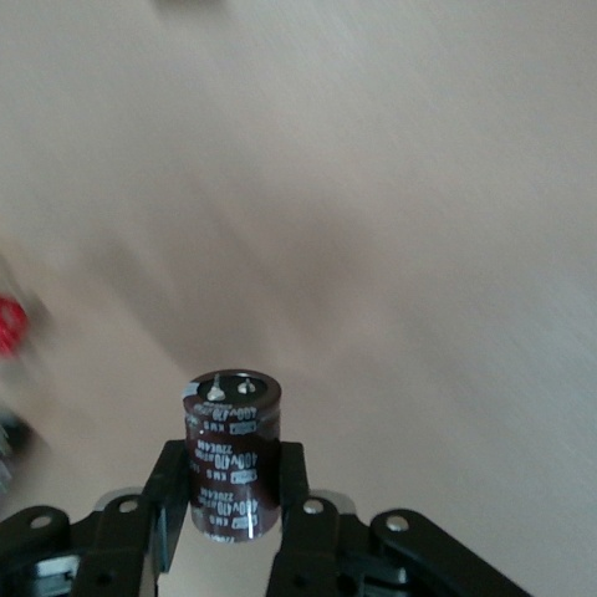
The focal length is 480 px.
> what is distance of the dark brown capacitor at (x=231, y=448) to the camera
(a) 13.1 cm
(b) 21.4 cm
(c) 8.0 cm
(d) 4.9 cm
a
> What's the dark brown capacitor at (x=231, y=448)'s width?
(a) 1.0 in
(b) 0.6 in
a
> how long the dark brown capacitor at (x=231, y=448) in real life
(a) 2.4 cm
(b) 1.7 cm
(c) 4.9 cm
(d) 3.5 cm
c
